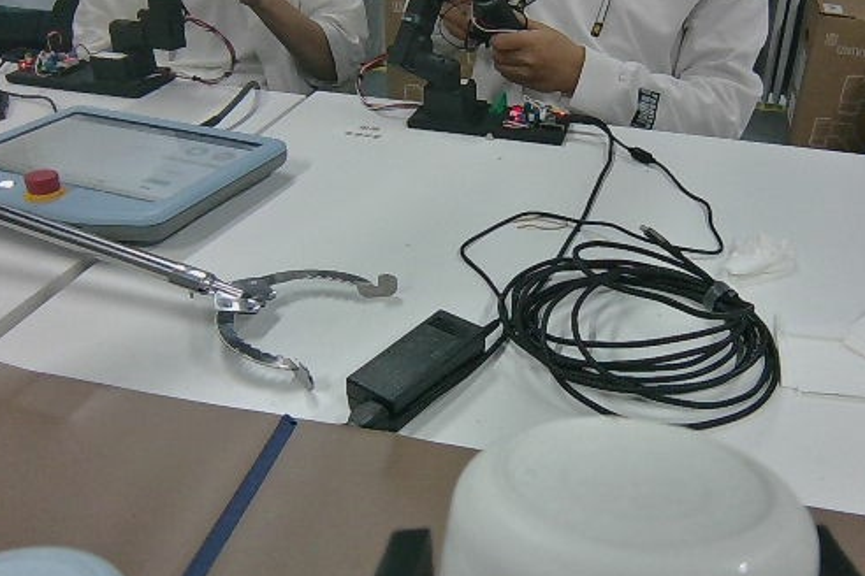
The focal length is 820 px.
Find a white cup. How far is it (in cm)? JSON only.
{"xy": [626, 557], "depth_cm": 10.5}
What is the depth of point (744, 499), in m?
0.12
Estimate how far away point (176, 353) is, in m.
0.63
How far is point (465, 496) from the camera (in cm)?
12.2
